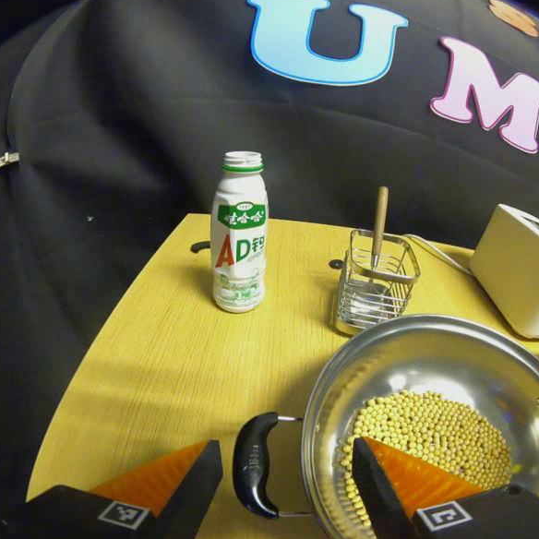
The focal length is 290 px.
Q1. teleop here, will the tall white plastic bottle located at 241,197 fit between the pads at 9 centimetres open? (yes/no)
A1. Yes.

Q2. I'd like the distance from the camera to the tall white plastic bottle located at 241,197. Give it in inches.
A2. ~9.9 inches.

